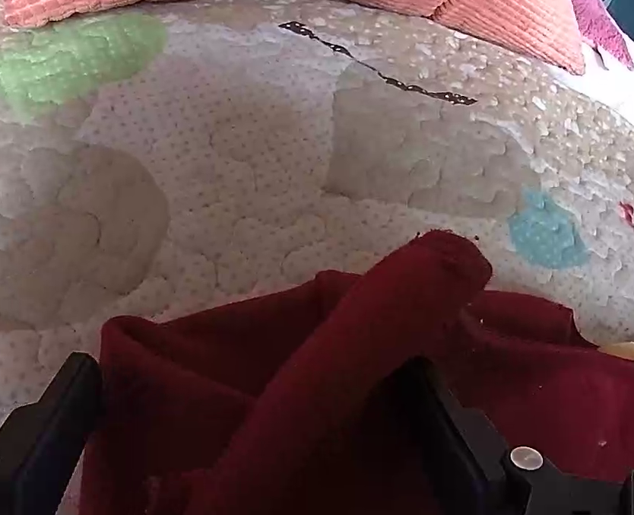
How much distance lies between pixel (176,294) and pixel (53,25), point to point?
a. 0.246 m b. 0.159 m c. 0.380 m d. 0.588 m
b. 0.159 m
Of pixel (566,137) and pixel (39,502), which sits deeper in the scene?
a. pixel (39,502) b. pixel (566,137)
b. pixel (566,137)
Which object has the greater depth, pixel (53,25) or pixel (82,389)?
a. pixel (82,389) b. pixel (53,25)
b. pixel (53,25)
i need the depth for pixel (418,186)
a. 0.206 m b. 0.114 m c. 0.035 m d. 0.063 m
a. 0.206 m
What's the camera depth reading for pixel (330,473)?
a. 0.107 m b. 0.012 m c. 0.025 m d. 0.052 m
a. 0.107 m
